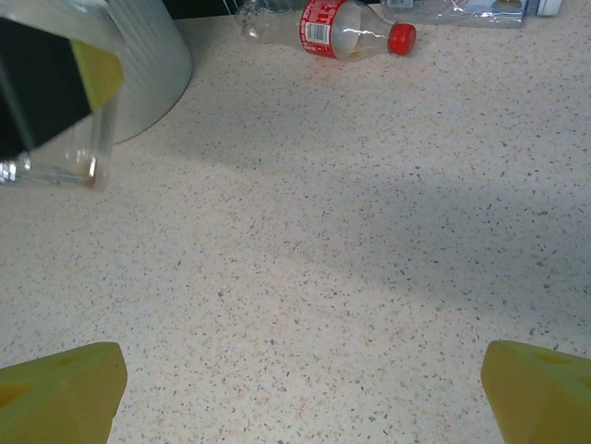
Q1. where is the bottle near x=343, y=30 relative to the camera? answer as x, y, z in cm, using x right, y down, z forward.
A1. (5.2, -21.6, 39.7)

